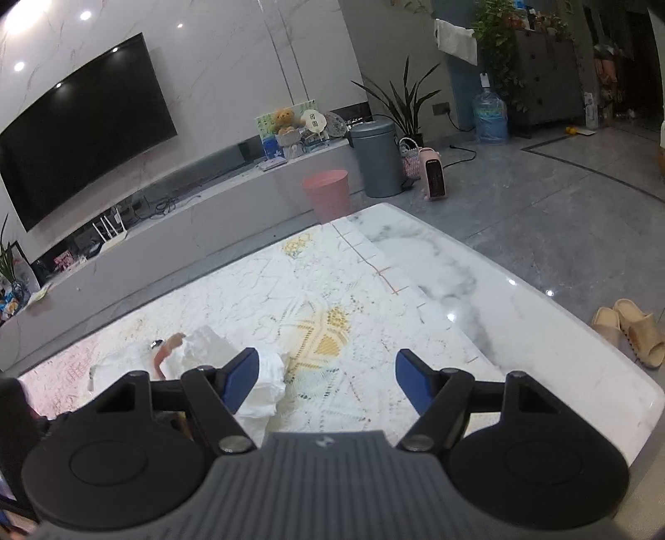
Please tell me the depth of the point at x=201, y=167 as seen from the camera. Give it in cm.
159
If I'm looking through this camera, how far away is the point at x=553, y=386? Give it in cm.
20
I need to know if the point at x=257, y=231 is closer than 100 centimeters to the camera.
No
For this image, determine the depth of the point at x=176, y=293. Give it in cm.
50
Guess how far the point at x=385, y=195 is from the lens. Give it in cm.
155
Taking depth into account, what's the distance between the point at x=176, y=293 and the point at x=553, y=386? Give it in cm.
55
